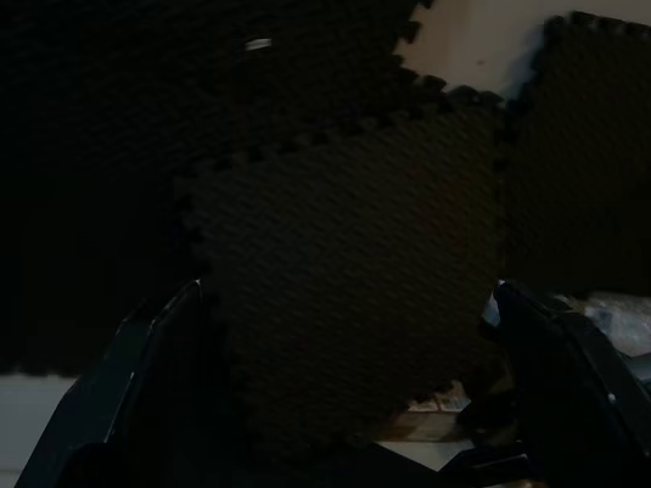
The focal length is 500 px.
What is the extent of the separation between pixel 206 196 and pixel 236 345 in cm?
23.9

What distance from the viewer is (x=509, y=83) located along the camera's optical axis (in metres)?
0.842

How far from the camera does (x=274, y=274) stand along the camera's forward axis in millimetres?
795

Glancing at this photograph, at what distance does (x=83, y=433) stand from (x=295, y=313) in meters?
0.748

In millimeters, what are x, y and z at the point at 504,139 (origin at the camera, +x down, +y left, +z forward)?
(-187, -319, 877)

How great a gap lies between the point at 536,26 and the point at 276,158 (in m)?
0.469

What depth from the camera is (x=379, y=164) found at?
0.829 m

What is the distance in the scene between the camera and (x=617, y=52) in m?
0.838

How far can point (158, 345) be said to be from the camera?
0.275 feet

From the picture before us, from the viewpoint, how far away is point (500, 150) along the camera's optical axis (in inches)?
34.63

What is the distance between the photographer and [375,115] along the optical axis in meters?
0.815

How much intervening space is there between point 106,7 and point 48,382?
655 millimetres

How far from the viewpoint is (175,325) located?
9.1 cm

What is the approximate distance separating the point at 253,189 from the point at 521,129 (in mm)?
478

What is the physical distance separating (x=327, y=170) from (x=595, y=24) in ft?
1.629

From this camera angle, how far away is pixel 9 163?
710mm

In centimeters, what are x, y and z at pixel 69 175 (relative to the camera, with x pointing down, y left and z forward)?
(-10.3, 38.2, 73.2)

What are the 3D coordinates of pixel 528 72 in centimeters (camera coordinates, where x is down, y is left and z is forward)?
(-29.3, -34.7, 83.8)
